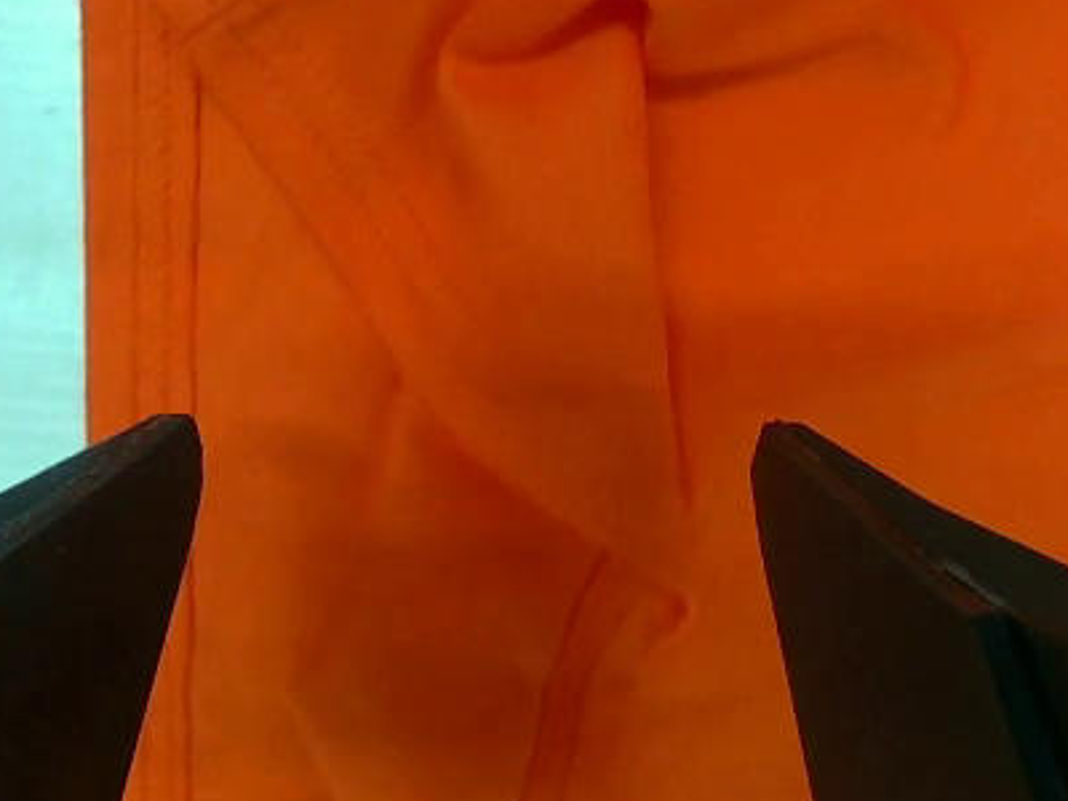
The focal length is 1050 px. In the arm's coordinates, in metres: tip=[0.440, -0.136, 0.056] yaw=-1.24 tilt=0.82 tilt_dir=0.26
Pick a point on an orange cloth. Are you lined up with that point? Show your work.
Orange cloth: pixel (607, 81)
Spot straight below the gripper: (465, 423)
Offset right in the picture: about 0.022 m
Offset up in the picture: about 0.054 m
Picture right, in the arm's axes = (cos(yaw), sin(yaw)) = (cos(-1.24), sin(-1.24)) = (0.325, -0.946)
Picture up, in the arm's axes = (-sin(yaw), cos(yaw)) = (0.946, 0.325)
Move = offset right * picture right + offset up * picture up = 0.022 * (0.325, -0.946) + 0.054 * (0.946, 0.325) = (0.058, -0.003) m
Goal = tip + move = (0.440, -0.136) + (0.058, -0.003) = (0.498, -0.139) m
Distance to move = sqrt(0.058^2 + (-0.003)^2) = 0.058 m
Lined up (within 0.02 m)? 0.058 >= 0.02, so no
